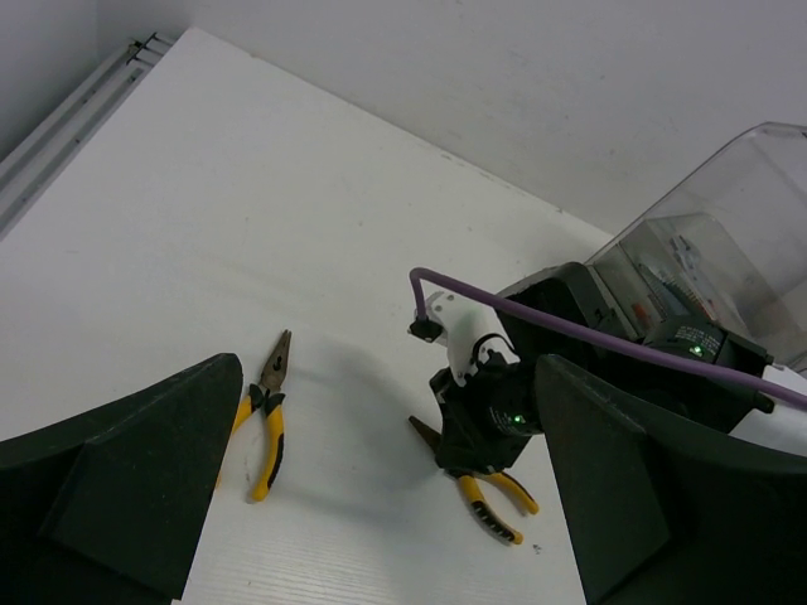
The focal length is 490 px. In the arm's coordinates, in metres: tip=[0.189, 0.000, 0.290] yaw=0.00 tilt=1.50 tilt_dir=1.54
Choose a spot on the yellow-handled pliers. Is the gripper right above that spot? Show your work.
Yellow-handled pliers: pixel (469, 488)
Where the gripper would land: (233, 537)
Offset right in the picture ≈ 0.214 m
Offset up in the picture ≈ 0.061 m
Picture right, in the arm's axes = (cos(yaw), sin(yaw)) = (cos(0.00), sin(0.00)) = (1.000, 0.000)
Picture up, in the arm's axes = (-sin(yaw), cos(yaw)) = (0.000, 1.000)
Move = offset right × picture right + offset up × picture up = 0.214 × (1.000, 0.000) + 0.061 × (0.000, 1.000) = (0.214, 0.061) m
Goal = tip + move = (0.189, 0.000) + (0.214, 0.061) = (0.403, 0.061) m
Length of the move = √(0.214² + 0.061²) = 0.223 m
Lined up (within 0.02 m)? 0.223 ≥ 0.02, so no
